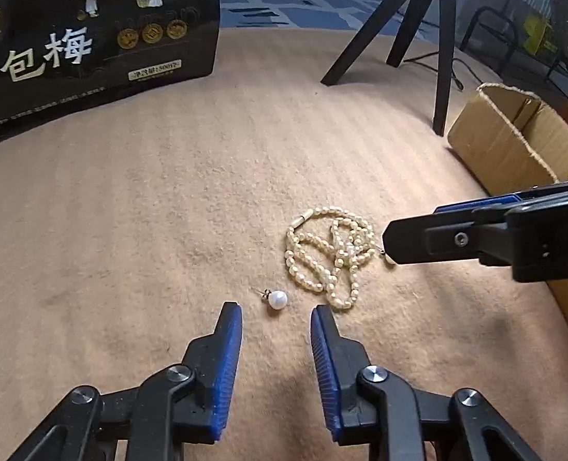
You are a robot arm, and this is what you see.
> What is the Euclidean distance between the spot at pixel x=218, y=234 and the spot at pixel x=63, y=164 in inches?
Somewhere around 5 inches.
> Out of the spot at pixel x=330, y=126 and the spot at pixel x=459, y=37, which one is the farther away?
It would be the spot at pixel x=459, y=37.
> What's the z-distance of the spot at pixel x=451, y=22 from the camera in inches?
The spot at pixel x=451, y=22 sits about 8 inches away.
> Depth estimate for the spot at pixel x=218, y=234, please. Answer in inches.
Estimated at 7 inches.
> Is the gap between the camera and the spot at pixel x=40, y=362 smaller than 10 inches? Reply YES or NO.
YES.
> Determine whether the spot at pixel x=485, y=106 is positioned at a distance of less than 6 inches from the camera. Reply YES or NO.
NO.
